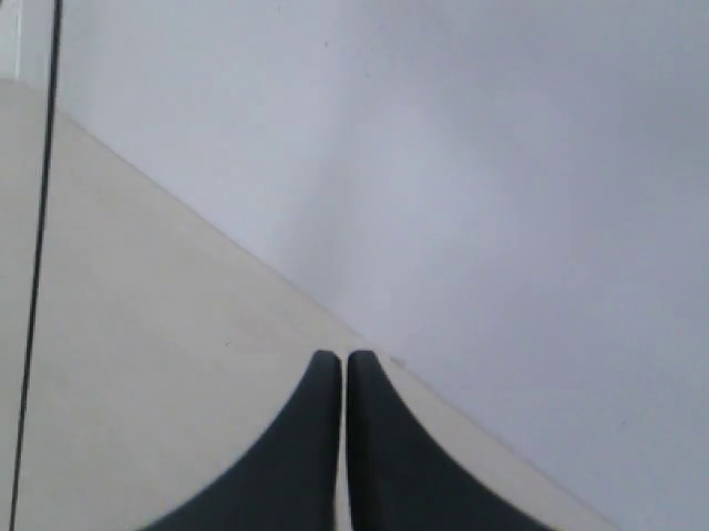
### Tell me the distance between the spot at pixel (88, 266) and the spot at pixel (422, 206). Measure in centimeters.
Around 38.6 centimeters, point to point.

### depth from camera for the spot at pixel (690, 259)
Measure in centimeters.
Looks like 42.5 centimeters.

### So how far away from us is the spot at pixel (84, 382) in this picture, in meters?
That's 0.489 meters.

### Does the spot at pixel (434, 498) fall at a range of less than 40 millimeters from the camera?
No.

